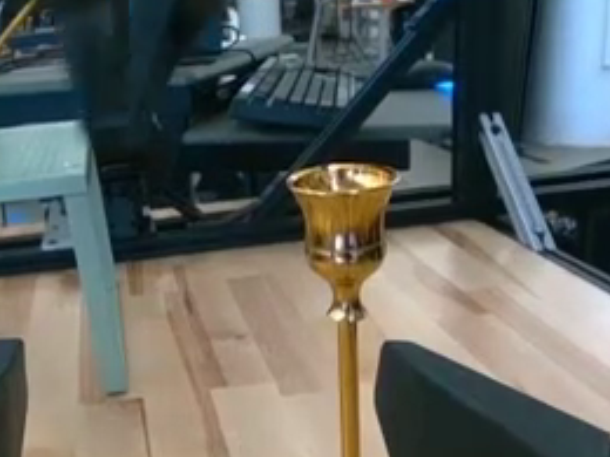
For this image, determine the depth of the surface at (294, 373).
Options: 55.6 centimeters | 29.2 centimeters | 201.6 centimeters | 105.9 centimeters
55.6 centimeters
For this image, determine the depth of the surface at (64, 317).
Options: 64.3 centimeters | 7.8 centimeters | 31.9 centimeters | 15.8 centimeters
64.3 centimeters
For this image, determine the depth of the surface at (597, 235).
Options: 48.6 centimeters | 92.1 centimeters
92.1 centimeters
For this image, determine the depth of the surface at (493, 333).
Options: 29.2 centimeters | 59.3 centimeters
59.3 centimeters
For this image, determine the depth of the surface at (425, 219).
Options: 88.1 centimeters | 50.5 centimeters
88.1 centimeters
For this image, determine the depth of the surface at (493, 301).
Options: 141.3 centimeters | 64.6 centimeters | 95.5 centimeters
64.6 centimeters
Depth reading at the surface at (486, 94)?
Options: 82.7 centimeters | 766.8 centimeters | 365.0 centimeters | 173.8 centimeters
82.7 centimeters
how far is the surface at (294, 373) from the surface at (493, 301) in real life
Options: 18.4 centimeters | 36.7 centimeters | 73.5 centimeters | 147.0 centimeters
18.4 centimeters
